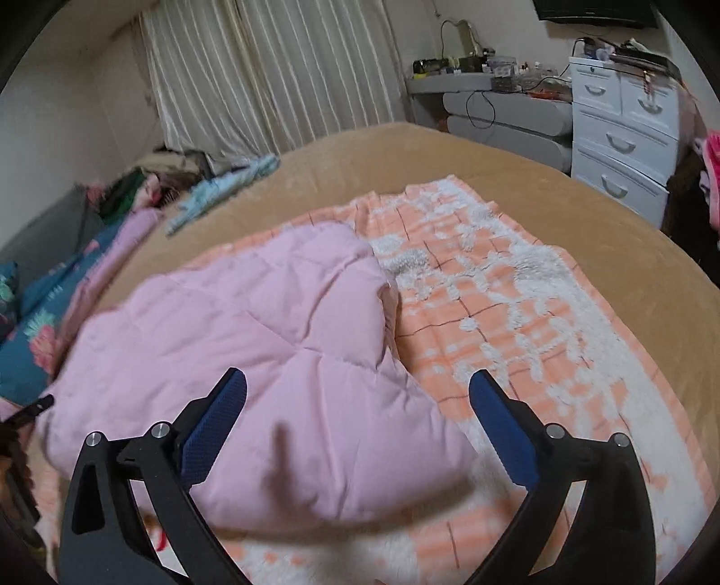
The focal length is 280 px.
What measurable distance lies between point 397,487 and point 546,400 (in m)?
0.135

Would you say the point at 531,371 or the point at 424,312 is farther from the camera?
the point at 424,312

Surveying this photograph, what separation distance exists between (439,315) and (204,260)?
1.555 ft

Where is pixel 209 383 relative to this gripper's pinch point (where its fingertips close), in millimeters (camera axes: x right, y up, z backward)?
(-95, -19, -21)

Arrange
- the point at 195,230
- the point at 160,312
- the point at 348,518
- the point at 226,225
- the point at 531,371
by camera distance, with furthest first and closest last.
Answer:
the point at 195,230, the point at 226,225, the point at 160,312, the point at 531,371, the point at 348,518

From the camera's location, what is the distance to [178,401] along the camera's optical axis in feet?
0.466

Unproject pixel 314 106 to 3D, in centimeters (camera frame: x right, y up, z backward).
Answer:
(-39.1, 168.1, -202.1)

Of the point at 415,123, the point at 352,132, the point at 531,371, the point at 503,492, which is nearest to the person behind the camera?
the point at 503,492

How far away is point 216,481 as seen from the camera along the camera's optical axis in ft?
0.346

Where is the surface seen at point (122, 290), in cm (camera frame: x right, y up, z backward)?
(-73.0, 1.7, -62.4)

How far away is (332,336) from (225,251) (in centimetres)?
41.9

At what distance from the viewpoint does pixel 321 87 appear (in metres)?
1.909

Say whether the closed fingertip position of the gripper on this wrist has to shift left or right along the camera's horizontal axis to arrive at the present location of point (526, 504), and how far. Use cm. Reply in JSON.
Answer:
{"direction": "right", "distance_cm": 3.9}

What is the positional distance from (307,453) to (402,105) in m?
2.782

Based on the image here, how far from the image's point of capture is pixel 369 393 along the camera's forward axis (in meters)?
0.128

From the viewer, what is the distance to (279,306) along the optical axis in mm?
200

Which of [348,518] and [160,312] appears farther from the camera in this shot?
[160,312]

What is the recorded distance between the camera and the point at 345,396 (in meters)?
0.131

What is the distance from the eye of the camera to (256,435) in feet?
0.412

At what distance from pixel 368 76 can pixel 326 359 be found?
2667 mm

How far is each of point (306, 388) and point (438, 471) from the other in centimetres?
8.2

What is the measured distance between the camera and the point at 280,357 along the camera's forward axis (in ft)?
0.551

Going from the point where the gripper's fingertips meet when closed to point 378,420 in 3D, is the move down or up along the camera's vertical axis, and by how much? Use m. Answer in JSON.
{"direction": "down", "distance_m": 0.021}

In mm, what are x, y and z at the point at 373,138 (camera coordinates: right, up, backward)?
(62, 630, -981)

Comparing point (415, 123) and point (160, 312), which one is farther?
point (415, 123)

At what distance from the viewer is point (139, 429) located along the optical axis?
12.9 cm

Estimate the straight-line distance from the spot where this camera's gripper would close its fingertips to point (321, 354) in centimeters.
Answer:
3.7
